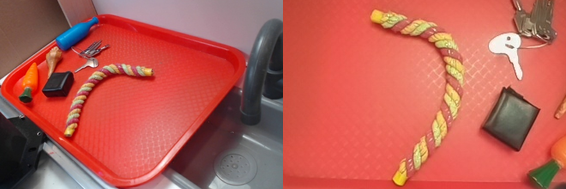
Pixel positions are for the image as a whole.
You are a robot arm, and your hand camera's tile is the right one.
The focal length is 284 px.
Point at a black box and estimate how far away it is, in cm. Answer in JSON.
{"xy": [510, 119], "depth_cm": 27.4}
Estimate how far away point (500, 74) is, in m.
0.303
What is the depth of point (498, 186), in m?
0.284
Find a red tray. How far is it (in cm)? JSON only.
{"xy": [325, 72], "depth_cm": 29.9}
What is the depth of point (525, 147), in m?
0.295
